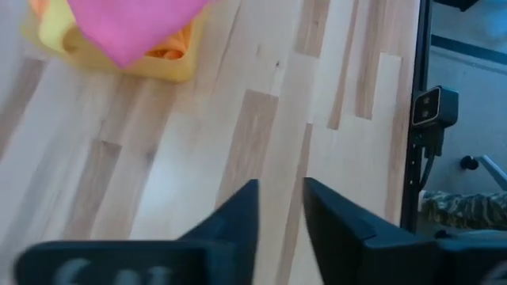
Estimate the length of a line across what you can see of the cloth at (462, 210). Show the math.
Real span ≈ 12.2 cm
Opposite edges: (462, 228), (463, 195)
Span in the image = √((463 - 462)² + (228 - 195)²) = 33 px
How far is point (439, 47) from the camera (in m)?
1.341
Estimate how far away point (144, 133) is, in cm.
32.5
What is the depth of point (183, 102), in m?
0.338
